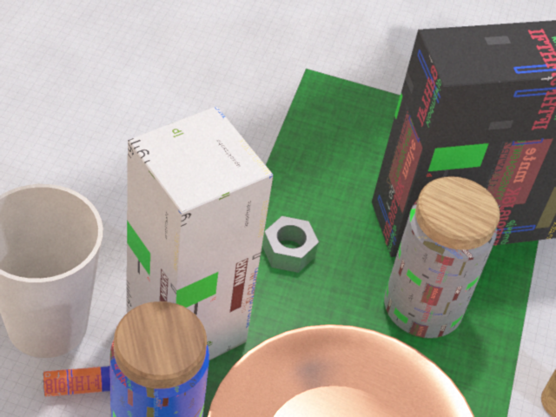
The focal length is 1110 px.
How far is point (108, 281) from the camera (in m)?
0.88
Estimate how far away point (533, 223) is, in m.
0.93
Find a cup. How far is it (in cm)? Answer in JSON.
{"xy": [46, 249], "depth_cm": 82.9}
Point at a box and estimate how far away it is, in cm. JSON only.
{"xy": [196, 223], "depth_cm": 69.5}
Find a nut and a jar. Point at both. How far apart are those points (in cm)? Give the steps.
Nut: pixel (294, 234), depth ~ 91.6 cm
Jar: pixel (158, 362), depth ~ 68.2 cm
Gap across the image ~ 11.4 cm
Depth gap = 91.6 - 68.2 = 23.4 cm
Straight-line distance = sqrt(gap across the image**2 + depth gap**2) = sqrt(11.4**2 + 23.4**2) = 26.0 cm
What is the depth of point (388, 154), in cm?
90.1
